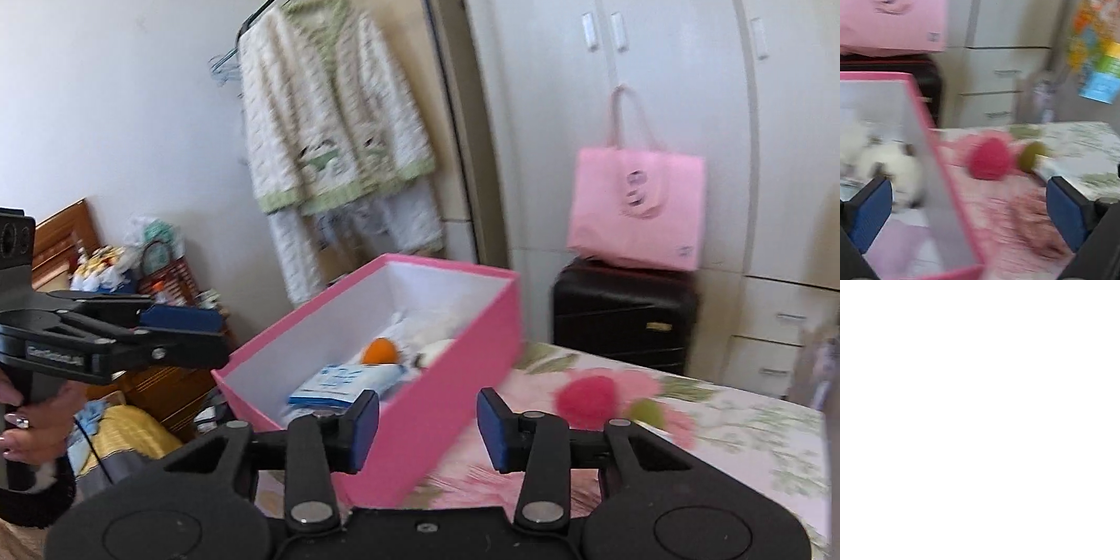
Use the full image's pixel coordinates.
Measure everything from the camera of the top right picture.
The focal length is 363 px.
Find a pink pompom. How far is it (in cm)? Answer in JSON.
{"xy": [989, 158], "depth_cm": 46.0}
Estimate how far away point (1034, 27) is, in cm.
127.6
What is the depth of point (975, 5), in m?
1.147
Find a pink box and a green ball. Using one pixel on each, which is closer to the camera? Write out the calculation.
Pink box: at (957, 202), depth ≈ 28.4 cm
Green ball: at (1032, 156), depth ≈ 48.8 cm
Depths: 28.4 < 48.8
Closer to the camera: pink box
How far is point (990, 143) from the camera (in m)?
0.475
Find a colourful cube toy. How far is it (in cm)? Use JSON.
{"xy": [1107, 60], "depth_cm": 90.1}
